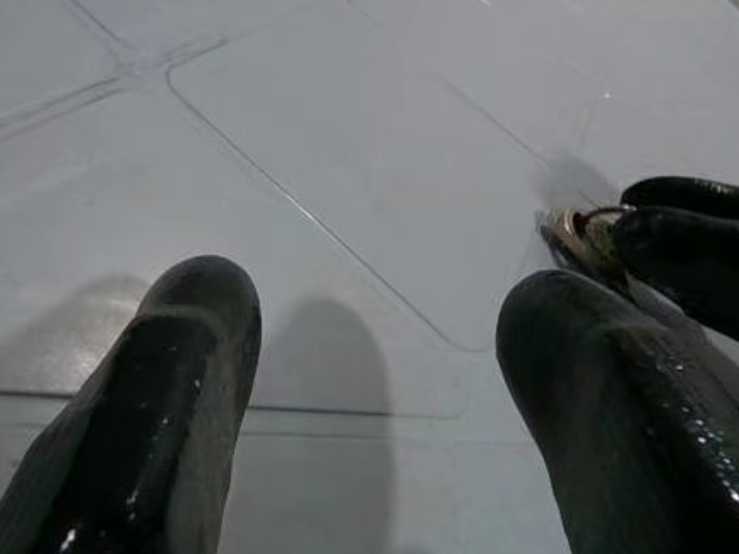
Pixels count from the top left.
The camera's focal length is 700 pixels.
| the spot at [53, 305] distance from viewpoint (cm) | 11.3 |
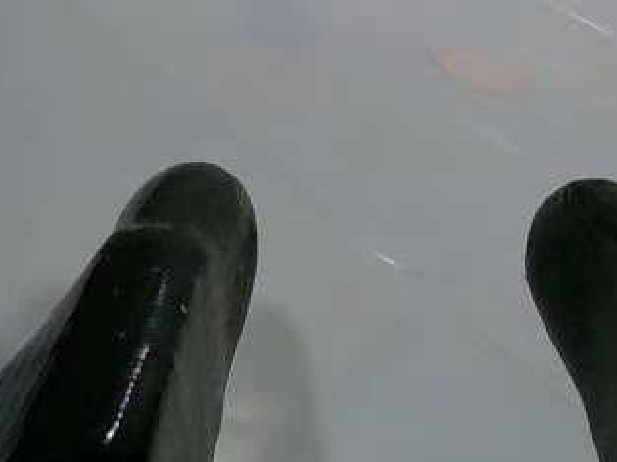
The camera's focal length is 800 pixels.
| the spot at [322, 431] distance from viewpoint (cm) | 17.0 |
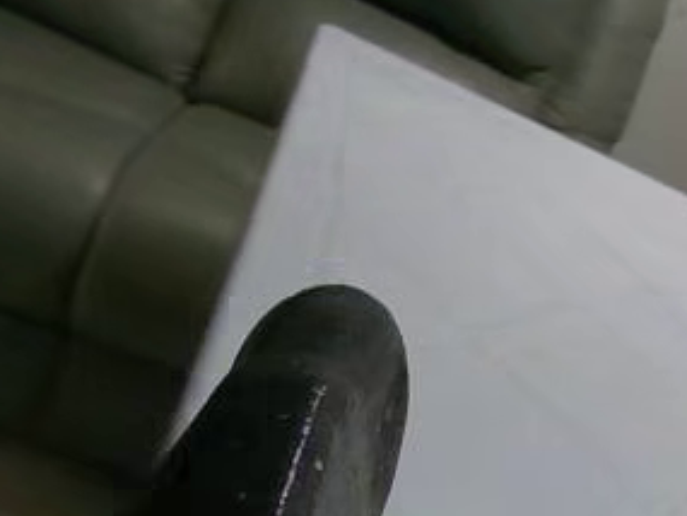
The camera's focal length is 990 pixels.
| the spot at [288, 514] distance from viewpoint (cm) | 6.4 |
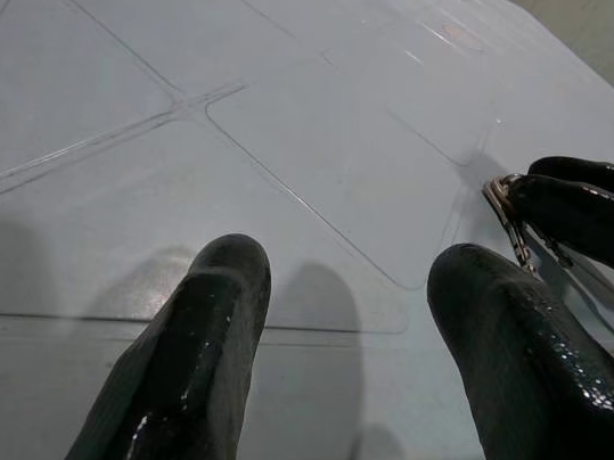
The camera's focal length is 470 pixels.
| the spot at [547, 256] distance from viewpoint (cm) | 21.4 |
